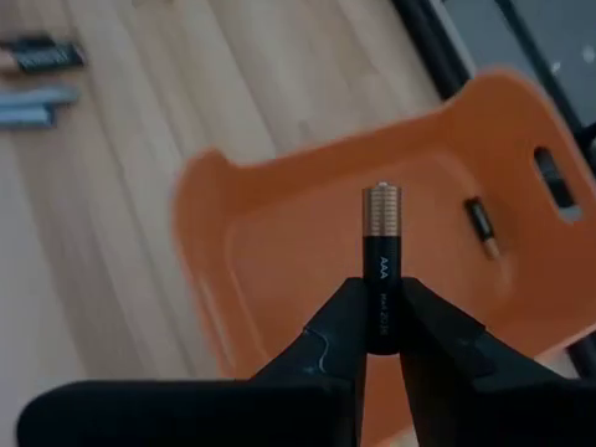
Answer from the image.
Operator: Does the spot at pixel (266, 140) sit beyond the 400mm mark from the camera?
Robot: No
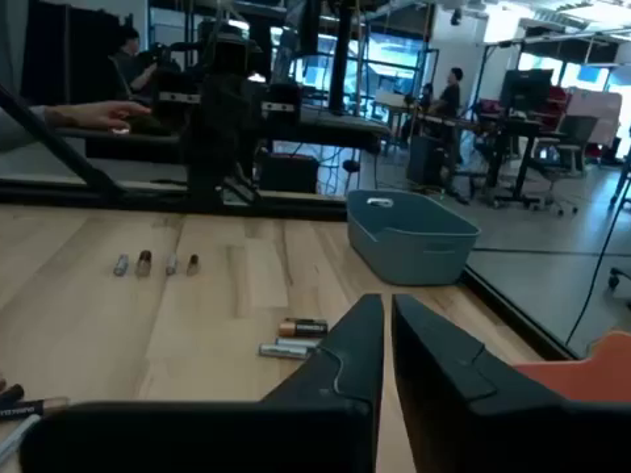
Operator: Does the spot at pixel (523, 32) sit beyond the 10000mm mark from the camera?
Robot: No
